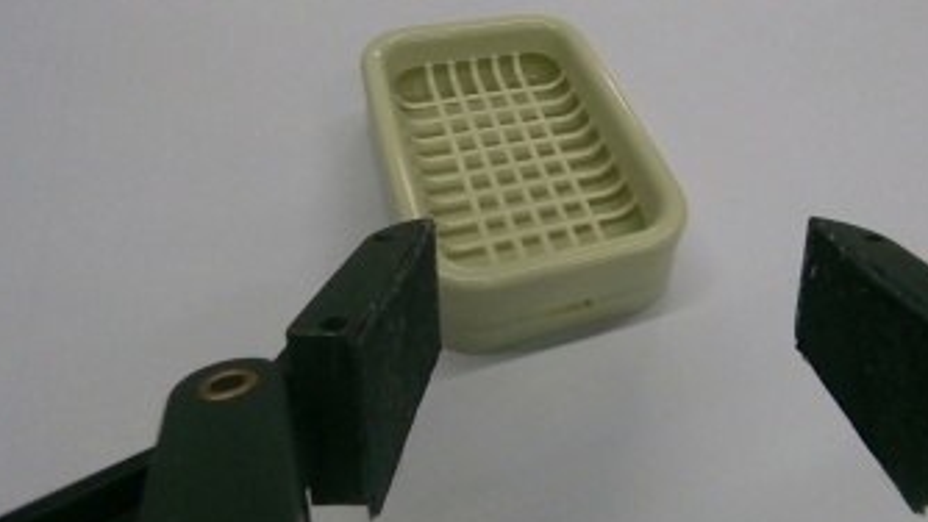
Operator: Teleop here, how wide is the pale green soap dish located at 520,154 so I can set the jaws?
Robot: 3.2 in
